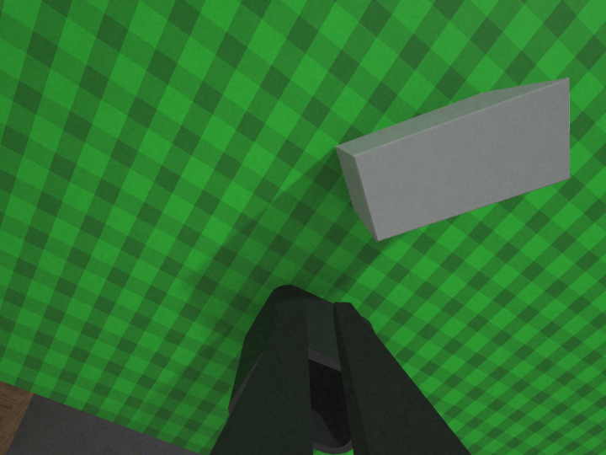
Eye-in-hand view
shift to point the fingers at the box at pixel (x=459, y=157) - Right 63 millimeters, then up 57 millimeters.
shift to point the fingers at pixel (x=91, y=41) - Left 122 millimeters, then up 113 millimeters.
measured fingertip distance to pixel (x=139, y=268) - 153 millimeters.
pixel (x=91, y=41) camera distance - 152 millimeters.
